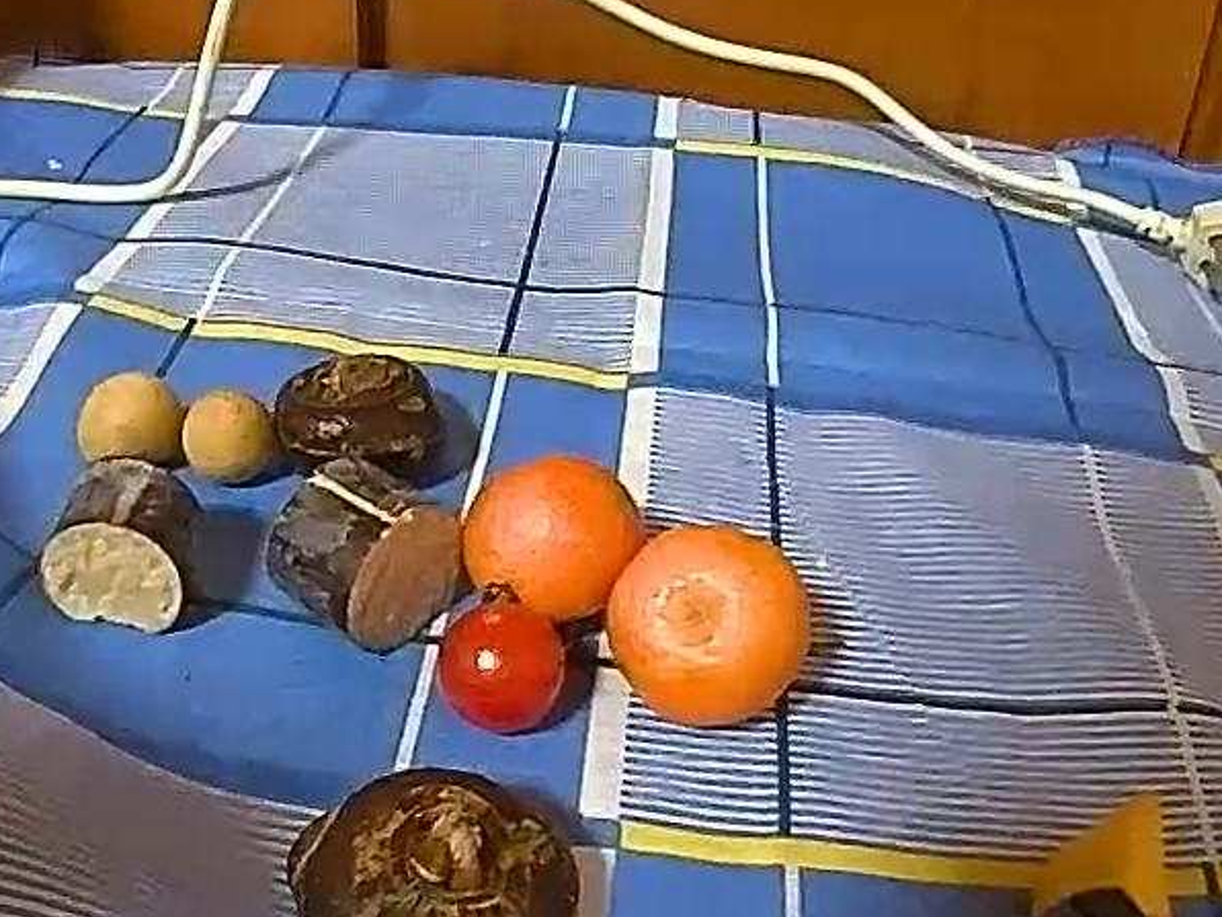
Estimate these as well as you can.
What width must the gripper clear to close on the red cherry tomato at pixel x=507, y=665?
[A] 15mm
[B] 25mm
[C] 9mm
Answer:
[B]
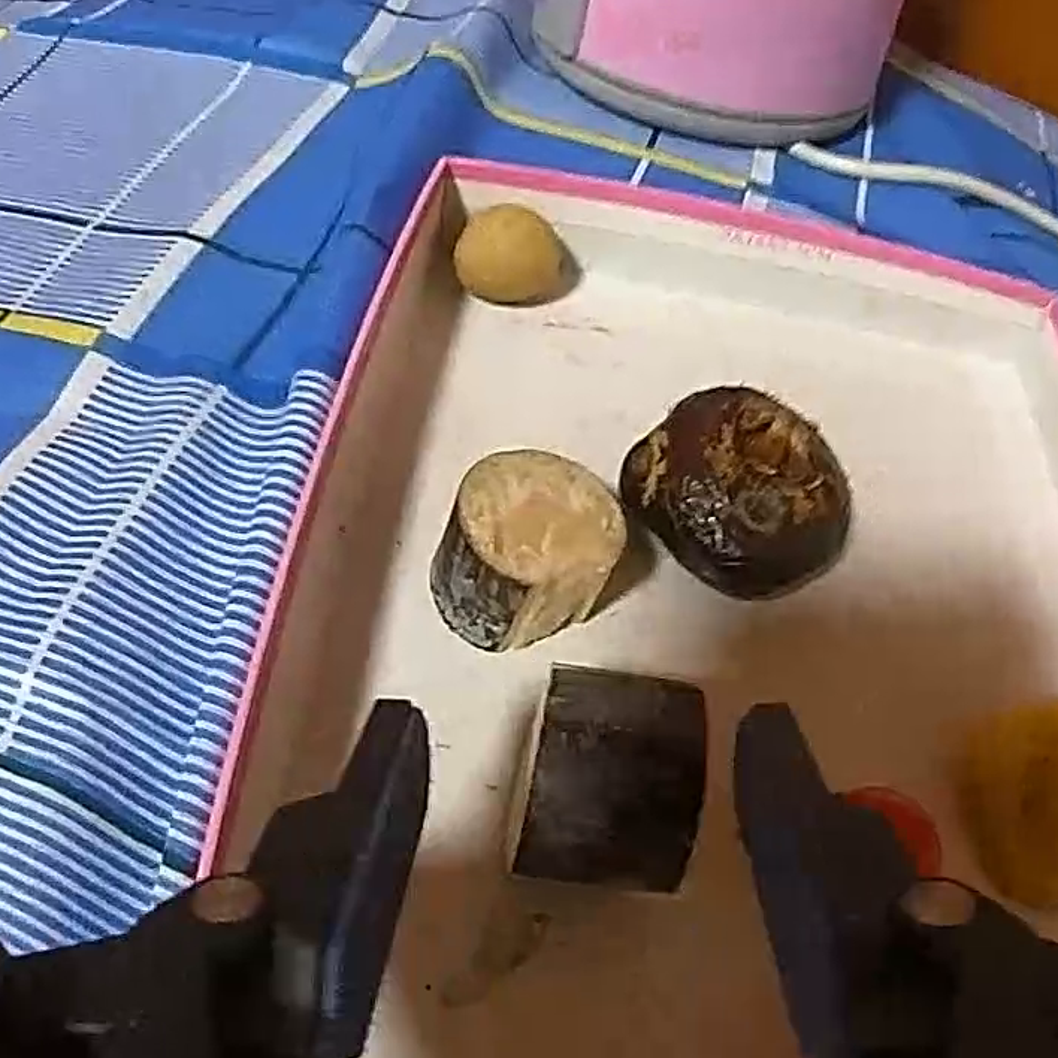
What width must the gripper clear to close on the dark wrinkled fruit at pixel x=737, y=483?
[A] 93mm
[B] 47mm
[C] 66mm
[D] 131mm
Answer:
[B]
